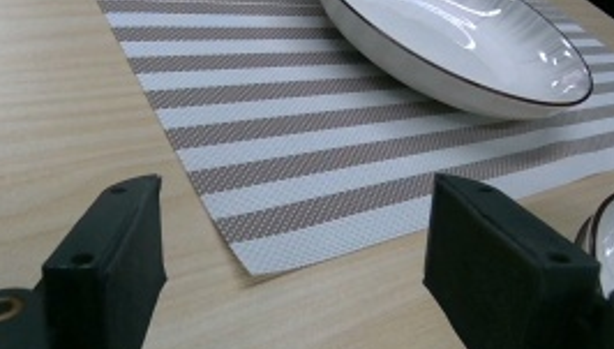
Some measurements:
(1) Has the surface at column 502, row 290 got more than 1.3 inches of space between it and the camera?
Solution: Yes.
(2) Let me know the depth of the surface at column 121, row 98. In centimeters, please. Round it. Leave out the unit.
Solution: 19
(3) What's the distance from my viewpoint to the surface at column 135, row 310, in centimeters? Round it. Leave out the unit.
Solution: 8
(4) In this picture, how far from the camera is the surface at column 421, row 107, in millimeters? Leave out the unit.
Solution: 278
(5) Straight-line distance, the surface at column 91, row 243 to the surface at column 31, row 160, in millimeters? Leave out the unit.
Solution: 105
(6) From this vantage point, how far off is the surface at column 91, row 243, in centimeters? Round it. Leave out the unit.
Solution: 7
